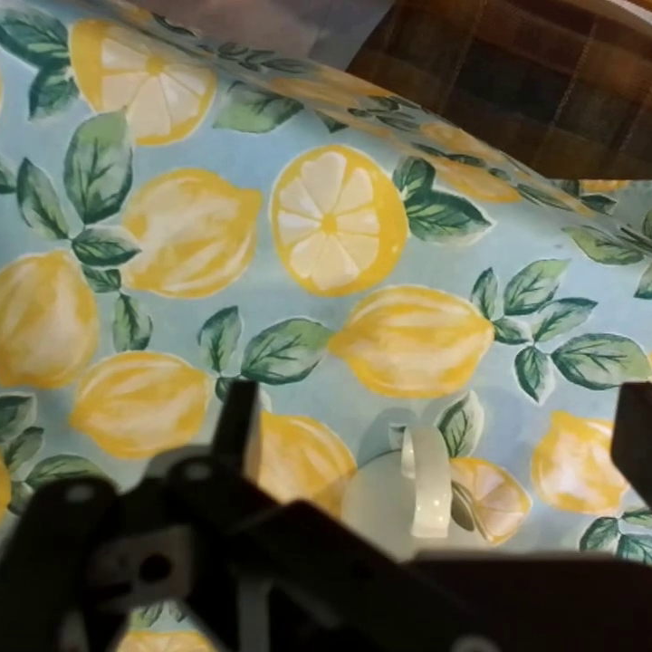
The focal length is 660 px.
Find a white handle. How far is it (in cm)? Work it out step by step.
Position in the image: (425, 449)
Opposite edges: (420, 424), (434, 538)
Apparent size = √((434 − 420)² + (538 − 424)²) = 115 px
Actual size ≈ 5.8 cm
Distance = focal length × actual size / apparent size = 660 × 5.8 / 115 = 33.3 cm
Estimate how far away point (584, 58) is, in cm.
60.3
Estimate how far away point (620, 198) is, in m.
0.640
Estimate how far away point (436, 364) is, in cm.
38.0
